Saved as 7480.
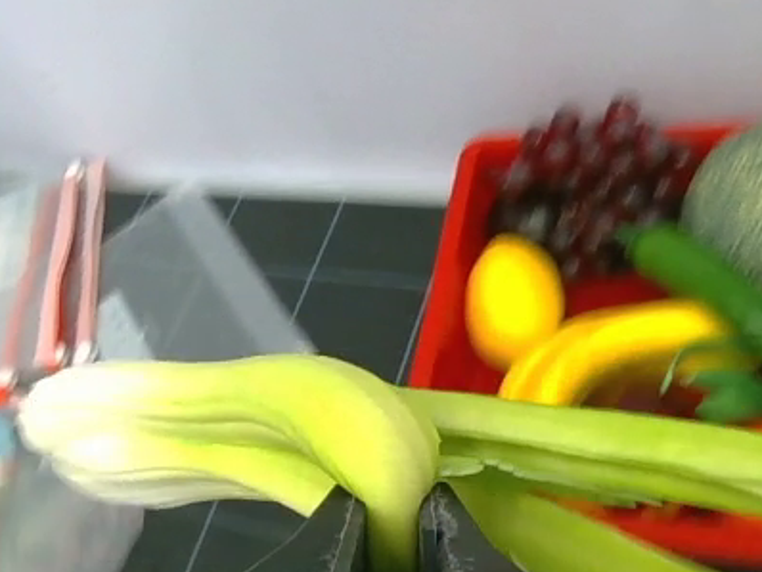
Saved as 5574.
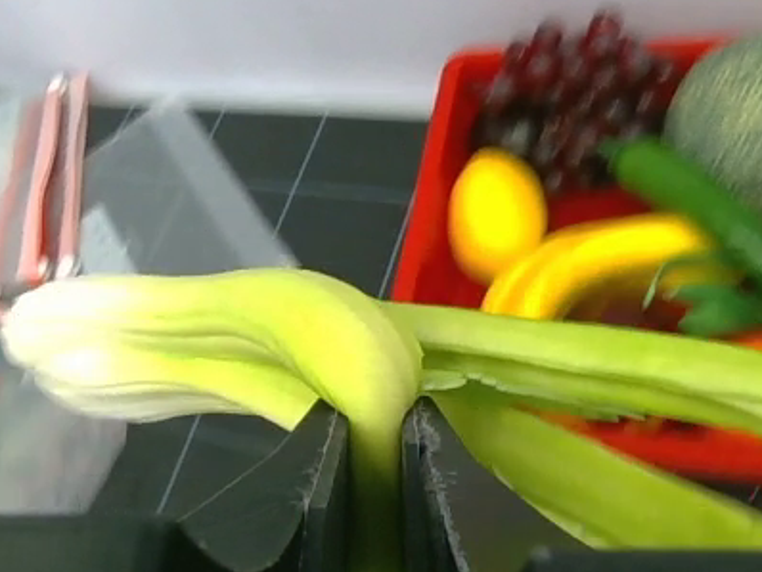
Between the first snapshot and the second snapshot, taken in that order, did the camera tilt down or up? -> down
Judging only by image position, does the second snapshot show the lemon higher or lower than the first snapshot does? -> higher
